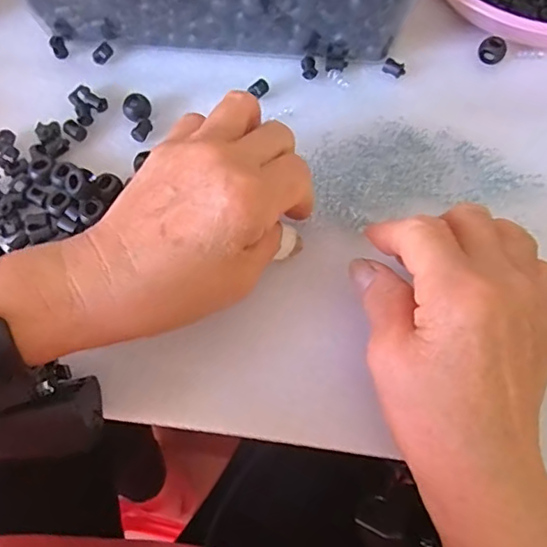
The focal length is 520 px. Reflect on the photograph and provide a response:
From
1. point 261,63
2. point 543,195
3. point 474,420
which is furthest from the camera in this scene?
point 261,63

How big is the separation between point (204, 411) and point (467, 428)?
0.421 ft

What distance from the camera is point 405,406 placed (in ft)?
0.68

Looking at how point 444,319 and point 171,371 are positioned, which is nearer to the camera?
point 444,319

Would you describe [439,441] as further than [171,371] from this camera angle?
No

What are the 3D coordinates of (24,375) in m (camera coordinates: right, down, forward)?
(-0.106, 0.043, 0.223)

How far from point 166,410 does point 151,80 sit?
0.734 ft

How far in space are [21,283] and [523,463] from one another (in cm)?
20.9

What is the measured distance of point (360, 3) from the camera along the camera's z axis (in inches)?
12.40

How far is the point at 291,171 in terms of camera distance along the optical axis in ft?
0.82

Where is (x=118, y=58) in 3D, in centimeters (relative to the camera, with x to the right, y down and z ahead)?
(-11.1, -15.4, 37.5)

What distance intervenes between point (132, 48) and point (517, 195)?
282 millimetres

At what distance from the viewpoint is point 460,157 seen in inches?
12.66

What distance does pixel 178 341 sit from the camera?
277 millimetres

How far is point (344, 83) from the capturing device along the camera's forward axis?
355 mm

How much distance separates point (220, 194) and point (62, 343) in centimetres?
9.0

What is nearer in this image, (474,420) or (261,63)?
(474,420)

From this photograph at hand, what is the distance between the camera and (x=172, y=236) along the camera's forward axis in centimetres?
21.8

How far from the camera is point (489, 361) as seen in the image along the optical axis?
0.646 ft

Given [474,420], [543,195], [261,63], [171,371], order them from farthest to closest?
[261,63] → [543,195] → [171,371] → [474,420]

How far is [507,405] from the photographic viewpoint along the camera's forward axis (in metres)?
0.20

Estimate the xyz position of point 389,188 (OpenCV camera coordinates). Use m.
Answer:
(0.069, -0.051, 0.312)

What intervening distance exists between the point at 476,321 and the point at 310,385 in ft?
0.33
